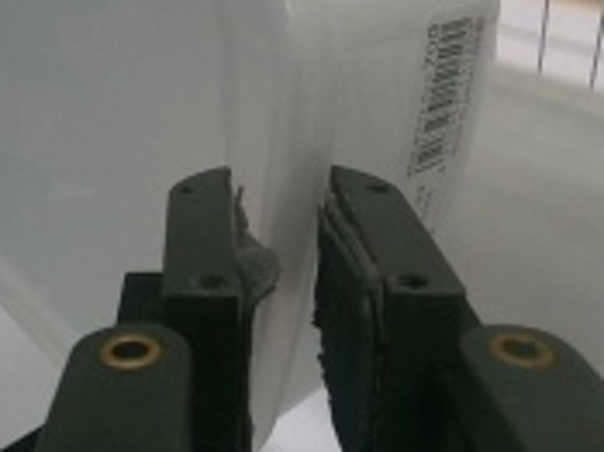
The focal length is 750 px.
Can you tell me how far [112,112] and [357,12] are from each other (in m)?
0.06

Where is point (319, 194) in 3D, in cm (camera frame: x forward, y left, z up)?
(10.8, -0.2, 0.4)

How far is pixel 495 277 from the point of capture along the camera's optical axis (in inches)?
11.62

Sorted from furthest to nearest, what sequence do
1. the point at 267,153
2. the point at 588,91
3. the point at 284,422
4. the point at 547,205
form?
1. the point at 588,91
2. the point at 547,205
3. the point at 284,422
4. the point at 267,153

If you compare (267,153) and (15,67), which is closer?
(267,153)

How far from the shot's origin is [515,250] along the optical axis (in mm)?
303

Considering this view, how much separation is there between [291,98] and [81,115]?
74mm

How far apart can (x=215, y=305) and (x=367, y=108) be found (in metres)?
0.06

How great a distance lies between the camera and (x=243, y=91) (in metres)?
0.11

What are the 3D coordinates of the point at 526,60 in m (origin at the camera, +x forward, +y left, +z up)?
(0.392, -0.112, 0.084)

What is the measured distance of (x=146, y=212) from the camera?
0.15 m

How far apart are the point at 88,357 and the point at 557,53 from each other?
1.208 ft

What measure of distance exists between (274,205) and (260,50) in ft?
0.07

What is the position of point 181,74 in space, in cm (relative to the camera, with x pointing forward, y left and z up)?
(12.1, 2.0, 2.5)

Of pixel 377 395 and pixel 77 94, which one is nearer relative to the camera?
pixel 377 395

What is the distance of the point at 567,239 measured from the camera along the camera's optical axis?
0.30 metres

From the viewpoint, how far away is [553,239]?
0.30 m

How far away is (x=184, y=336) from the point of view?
0.244ft

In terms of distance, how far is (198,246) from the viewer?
0.273 ft

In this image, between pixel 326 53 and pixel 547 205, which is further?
pixel 547 205

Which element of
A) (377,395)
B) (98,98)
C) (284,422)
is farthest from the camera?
(284,422)

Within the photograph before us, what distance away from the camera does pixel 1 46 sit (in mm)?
162
